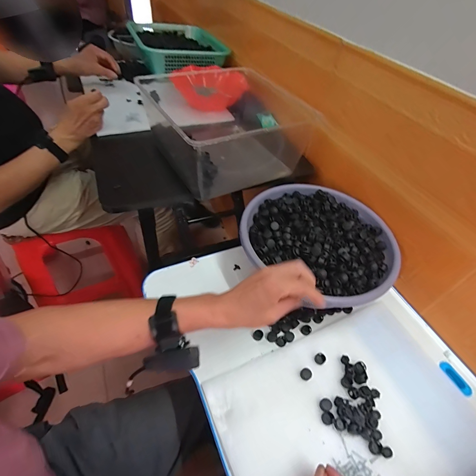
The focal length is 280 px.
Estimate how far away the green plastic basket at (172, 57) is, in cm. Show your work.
Edge pixels: (137, 47), (230, 50)
Real size: about 33.1 cm
Size in pixels = sqrt((230 - 137)^2 + (50 - 47)^2) = 93 px
Depth = focal length * real size / size in pixels = 280 * 33.1 / 93 = 99.7 cm
